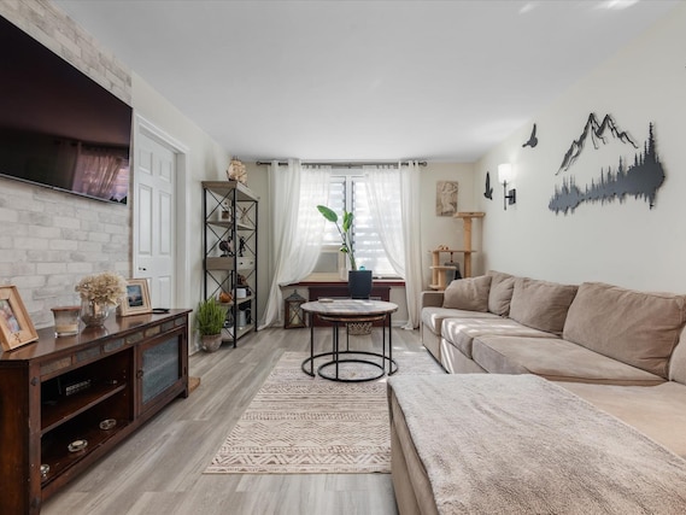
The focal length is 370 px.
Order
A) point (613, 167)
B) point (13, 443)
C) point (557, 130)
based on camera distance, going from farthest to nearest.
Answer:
point (557, 130), point (613, 167), point (13, 443)

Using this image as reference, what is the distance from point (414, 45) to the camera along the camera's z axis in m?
2.41

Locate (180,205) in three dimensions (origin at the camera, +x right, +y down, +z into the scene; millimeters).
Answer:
(-1660, -530, 3751)

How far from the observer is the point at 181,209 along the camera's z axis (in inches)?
148

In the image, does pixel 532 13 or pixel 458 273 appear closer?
pixel 532 13

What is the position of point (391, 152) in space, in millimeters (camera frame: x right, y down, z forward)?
(650, -1407, 4891)

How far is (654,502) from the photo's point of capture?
0.80 meters

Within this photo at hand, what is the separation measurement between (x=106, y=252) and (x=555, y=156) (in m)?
3.70

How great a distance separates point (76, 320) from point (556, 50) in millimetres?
3319

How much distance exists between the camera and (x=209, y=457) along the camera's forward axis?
1913mm

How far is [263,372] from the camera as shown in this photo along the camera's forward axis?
327 cm

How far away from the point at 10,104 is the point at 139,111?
1.25m

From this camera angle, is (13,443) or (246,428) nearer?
(13,443)

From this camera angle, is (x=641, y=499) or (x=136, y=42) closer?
(x=641, y=499)

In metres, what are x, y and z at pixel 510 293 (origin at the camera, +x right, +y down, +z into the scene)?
(1.64, 0.35, 3.54)

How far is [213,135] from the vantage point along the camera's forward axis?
428cm

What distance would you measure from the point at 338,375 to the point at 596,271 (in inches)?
85.0

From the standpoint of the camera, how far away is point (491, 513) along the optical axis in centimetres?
77

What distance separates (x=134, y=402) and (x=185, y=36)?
2.24 m

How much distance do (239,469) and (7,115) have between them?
1999mm

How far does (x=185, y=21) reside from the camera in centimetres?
219

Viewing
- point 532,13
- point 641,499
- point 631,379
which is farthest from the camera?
point 532,13

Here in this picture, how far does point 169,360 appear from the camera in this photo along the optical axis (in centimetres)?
250
